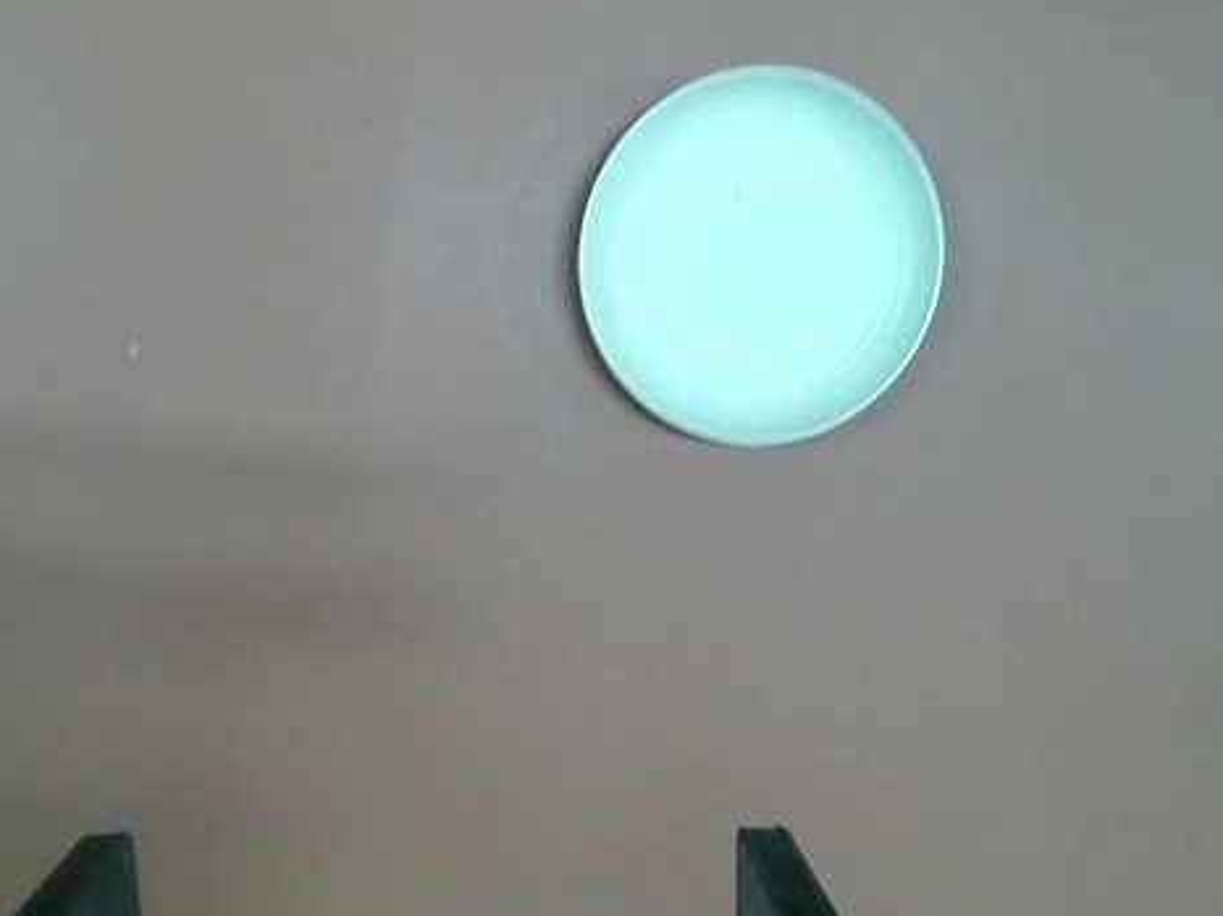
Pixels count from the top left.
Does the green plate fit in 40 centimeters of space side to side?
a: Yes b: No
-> a
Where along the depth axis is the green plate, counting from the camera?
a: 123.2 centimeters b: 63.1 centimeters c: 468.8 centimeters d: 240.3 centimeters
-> b
